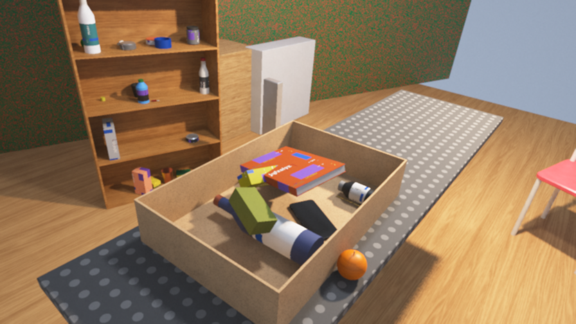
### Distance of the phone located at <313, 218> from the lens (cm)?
Roughly 95.5 centimeters.

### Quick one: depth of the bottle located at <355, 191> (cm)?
Roughly 101.7 centimeters.

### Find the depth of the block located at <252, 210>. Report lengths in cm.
Roughly 78.5 centimeters.

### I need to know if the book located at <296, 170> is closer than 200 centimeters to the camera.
Yes.

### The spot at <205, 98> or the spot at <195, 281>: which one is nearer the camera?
The spot at <195, 281>.

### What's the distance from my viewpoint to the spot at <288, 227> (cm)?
Roughly 81.3 centimeters.

